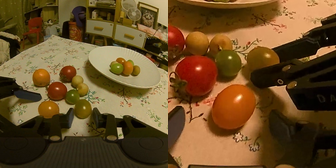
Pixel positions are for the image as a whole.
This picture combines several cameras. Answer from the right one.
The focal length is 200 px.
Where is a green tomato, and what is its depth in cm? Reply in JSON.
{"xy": [228, 62], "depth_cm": 18.4}
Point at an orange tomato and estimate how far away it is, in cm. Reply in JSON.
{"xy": [233, 106], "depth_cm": 14.4}
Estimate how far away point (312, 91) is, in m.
0.103
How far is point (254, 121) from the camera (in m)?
0.160
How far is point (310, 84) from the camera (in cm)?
10.4
